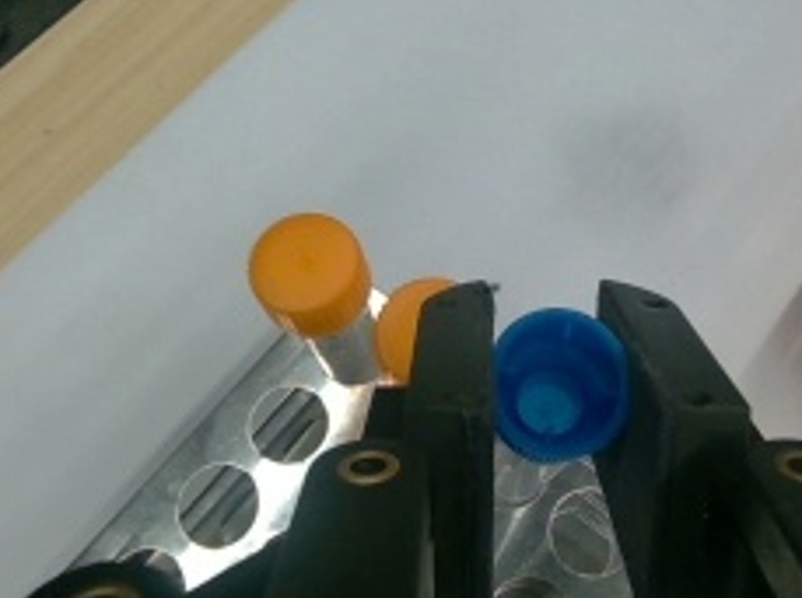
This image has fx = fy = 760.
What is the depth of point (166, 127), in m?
0.30
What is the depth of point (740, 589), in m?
0.07
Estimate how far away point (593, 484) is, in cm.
17.3
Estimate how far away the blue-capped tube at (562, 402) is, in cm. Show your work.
True size ≈ 1.8 cm
Edges: (562, 309), (562, 459)
Apparent size = 459 − 309 = 150 px
Depth = focal length × true size ÷ apparent size = 760 × 1.8 ÷ 150 = 9.1 cm
